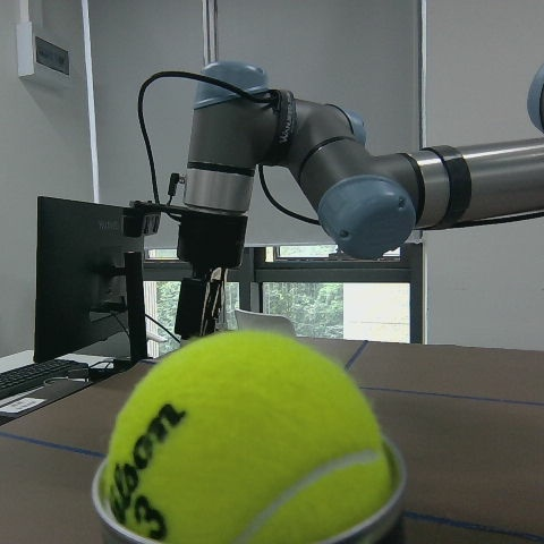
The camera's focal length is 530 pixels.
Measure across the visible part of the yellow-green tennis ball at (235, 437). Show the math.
Actual size ≈ 6.9 cm
Opposite edges: (111, 437), (381, 437)
Size in the image = 381 - 111 = 270 px
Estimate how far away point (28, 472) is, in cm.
60.7
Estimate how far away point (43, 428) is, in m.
0.738
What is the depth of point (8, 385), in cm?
126.1
